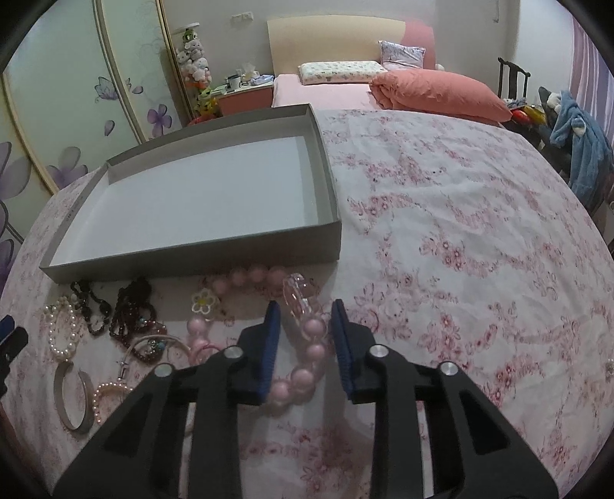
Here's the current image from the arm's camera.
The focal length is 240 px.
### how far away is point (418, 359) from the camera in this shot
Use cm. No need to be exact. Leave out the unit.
10

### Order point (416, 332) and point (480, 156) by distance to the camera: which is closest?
point (416, 332)

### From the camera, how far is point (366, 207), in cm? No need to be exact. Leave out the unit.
17

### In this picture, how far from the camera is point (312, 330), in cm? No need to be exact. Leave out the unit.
11

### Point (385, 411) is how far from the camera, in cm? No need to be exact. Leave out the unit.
5

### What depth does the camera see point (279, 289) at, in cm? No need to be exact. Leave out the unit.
14

